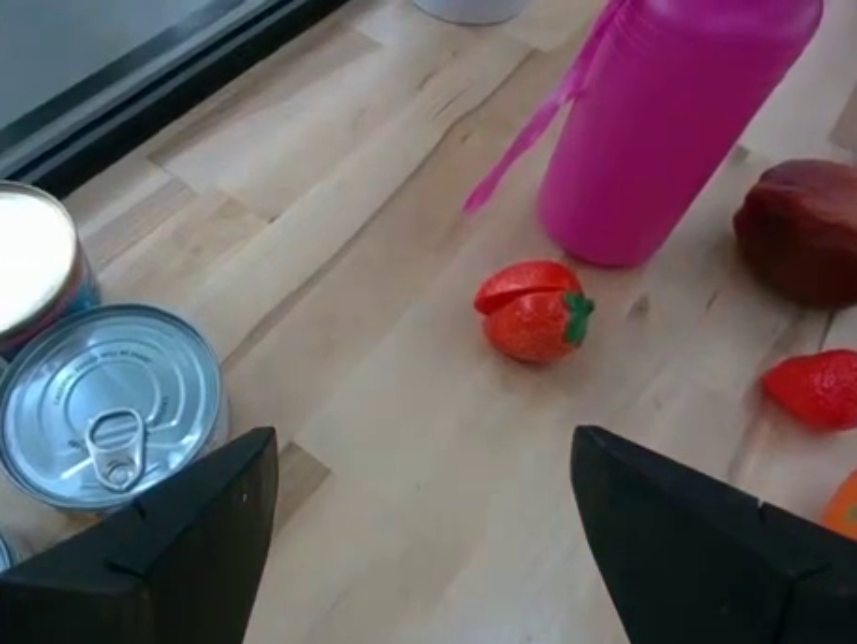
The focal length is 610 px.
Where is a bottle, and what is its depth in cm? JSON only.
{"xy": [682, 64], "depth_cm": 21.8}
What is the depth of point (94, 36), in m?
1.682
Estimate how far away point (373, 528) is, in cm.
24.4
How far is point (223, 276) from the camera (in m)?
0.302
